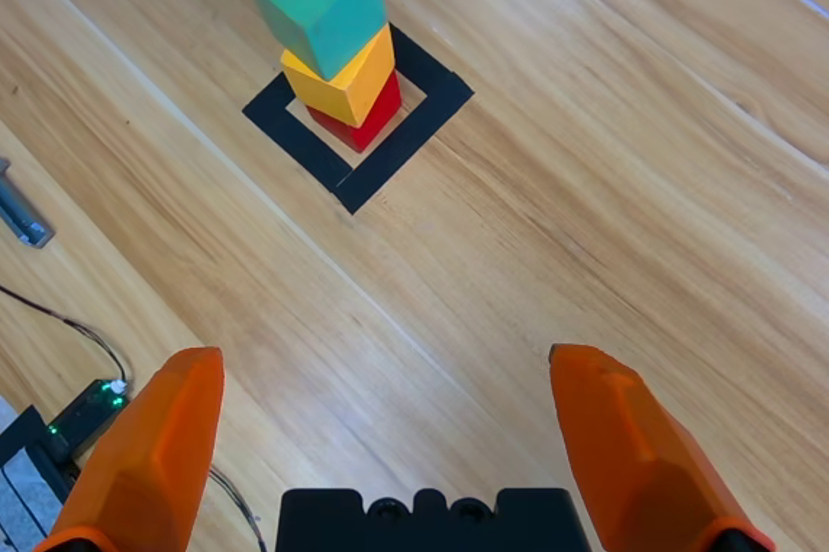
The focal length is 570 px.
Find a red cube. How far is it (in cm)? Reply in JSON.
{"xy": [386, 105], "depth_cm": 32.3}
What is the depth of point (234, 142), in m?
0.357
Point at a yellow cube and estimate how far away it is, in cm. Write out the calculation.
Position in the image: (347, 97)
Edges: (295, 94), (391, 71)
Span in pixels = sqrt((391 - 295)**2 + (94 - 71)**2) = 99 px
Physical span ~ 5.2 cm
Depth = focal length * physical span / span in pixels = 570 * 5.2 / 99 = 29.9 cm
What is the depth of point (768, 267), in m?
0.299
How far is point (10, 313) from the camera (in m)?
0.370
